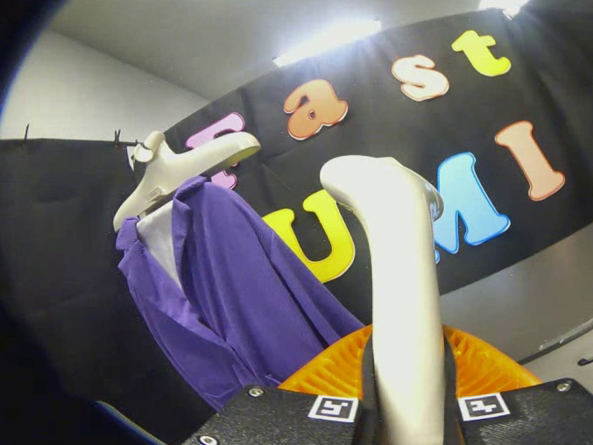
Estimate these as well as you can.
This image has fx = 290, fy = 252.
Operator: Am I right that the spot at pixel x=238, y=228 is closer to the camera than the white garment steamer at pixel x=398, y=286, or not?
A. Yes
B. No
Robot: B
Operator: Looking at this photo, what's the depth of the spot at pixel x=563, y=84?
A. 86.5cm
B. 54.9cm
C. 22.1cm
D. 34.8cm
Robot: B
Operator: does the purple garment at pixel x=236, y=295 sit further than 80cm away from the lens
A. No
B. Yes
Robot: A
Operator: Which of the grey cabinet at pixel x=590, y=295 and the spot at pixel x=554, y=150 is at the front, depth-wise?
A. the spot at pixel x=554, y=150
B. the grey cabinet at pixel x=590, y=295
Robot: B
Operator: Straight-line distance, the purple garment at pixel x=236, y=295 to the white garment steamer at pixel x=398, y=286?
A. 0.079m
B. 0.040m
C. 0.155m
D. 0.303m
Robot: D
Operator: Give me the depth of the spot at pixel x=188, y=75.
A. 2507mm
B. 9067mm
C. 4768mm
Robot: A
